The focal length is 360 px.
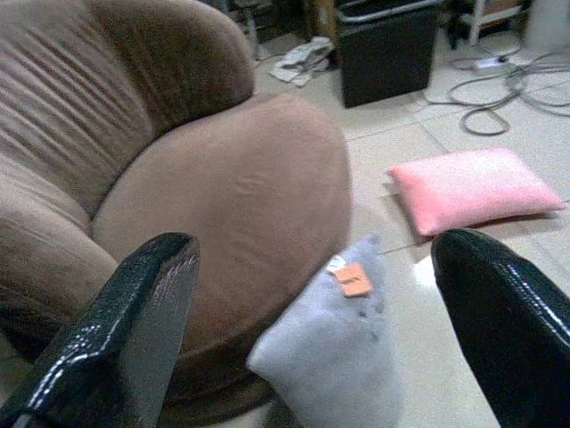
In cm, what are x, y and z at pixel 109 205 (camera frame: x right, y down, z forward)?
(-36.9, -2.0, 76.2)

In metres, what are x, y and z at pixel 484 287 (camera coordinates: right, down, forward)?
(0.042, 0.016, 0.078)

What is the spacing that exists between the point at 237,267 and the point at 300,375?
182 mm

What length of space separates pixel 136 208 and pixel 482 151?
949 millimetres

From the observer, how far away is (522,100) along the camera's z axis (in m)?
1.36

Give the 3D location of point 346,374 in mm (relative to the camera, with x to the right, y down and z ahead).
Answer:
(85, 223, 513)

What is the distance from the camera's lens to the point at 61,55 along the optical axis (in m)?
0.75

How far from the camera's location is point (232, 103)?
96.9 centimetres

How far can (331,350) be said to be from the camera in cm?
49.6

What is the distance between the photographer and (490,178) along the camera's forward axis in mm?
976

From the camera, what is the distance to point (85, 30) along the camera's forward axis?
0.79 m

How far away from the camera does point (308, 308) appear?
51.0 centimetres

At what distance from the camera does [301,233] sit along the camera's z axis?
0.60m

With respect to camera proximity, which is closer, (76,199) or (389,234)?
(76,199)

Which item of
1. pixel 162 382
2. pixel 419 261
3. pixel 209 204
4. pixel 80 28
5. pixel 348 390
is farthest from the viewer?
pixel 419 261

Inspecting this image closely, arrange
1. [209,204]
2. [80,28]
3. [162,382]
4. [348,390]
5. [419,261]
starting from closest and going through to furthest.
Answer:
[162,382], [348,390], [209,204], [80,28], [419,261]

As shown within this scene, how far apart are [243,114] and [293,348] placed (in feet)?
1.98

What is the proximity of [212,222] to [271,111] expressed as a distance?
1.204ft

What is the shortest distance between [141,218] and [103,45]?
0.42 metres

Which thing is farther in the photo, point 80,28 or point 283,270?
point 80,28

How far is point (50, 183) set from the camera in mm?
654

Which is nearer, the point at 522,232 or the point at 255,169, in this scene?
the point at 255,169

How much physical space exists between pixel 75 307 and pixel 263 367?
0.805ft
